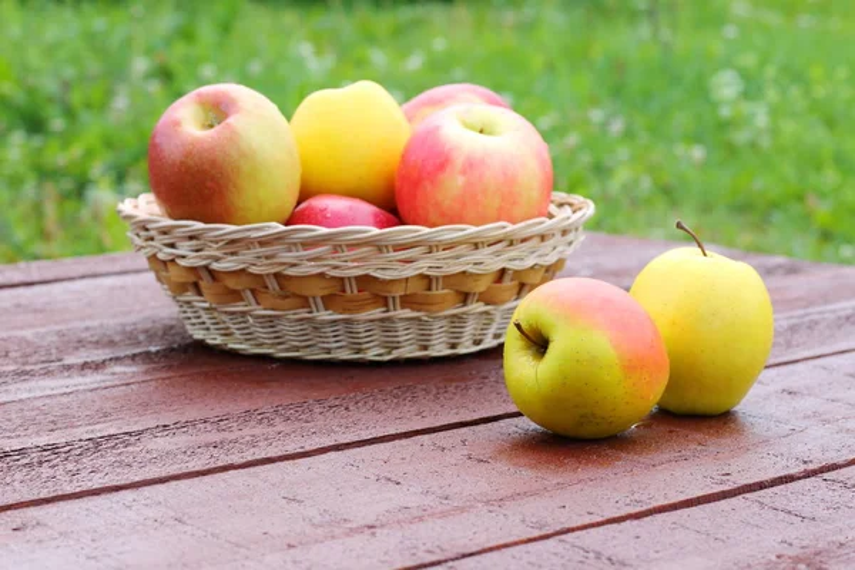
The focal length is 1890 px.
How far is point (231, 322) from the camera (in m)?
0.97
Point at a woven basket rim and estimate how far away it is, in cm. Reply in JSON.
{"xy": [361, 234], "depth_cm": 92.5}
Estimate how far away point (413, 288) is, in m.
0.95
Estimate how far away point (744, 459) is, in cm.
82.0
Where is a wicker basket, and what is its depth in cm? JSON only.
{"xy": [354, 282], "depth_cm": 94.4}
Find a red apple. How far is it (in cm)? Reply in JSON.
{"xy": [473, 168], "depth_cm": 97.2}
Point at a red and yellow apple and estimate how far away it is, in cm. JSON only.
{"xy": [583, 358], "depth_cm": 83.2}
